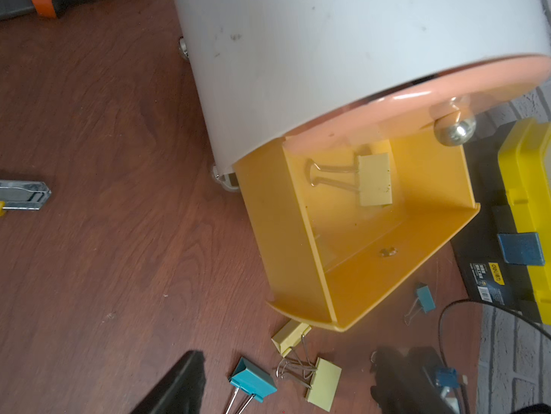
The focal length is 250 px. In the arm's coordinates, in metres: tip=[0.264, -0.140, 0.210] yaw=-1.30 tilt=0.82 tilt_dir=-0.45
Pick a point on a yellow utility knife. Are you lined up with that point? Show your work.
Yellow utility knife: pixel (25, 195)
Where the gripper would land if it went straight down: (179, 284)
Offset right in the picture ≈ -0.115 m
Offset up in the picture ≈ 0.072 m
Picture right, in the arm's axes = (cos(yaw), sin(yaw)) = (cos(-1.30), sin(-1.30)) = (0.267, -0.964)
Picture up, in the arm's axes = (-sin(yaw), cos(yaw)) = (0.964, 0.267)
Move = offset right × picture right + offset up × picture up = -0.115 × (0.267, -0.964) + 0.072 × (0.964, 0.267) = (0.039, 0.130) m
Goal = tip + move = (0.264, -0.140) + (0.039, 0.130) = (0.303, -0.010) m
Length of the move = √(0.039² + 0.130²) = 0.136 m
Lined up (within 0.02 m)? 0.136 ≥ 0.02, so no
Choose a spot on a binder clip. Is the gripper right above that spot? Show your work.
Binder clip: pixel (372, 167)
Where the gripper would land if it went straight down: (179, 284)
Offset right in the picture ≈ 0.149 m
Offset up in the picture ≈ 0.110 m
Picture right, in the arm's axes = (cos(yaw), sin(yaw)) = (cos(-1.30), sin(-1.30)) = (0.267, -0.964)
Picture up, in the arm's axes = (-sin(yaw), cos(yaw)) = (0.964, 0.267)
Move = offset right × picture right + offset up × picture up = 0.149 × (0.267, -0.964) + 0.110 × (0.964, 0.267) = (0.146, -0.114) m
Goal = tip + move = (0.264, -0.140) + (0.146, -0.114) = (0.410, -0.254) m
Length of the move = √(0.146² + (-0.114)²) = 0.185 m
Lined up (within 0.02 m)? 0.185 ≥ 0.02, so no
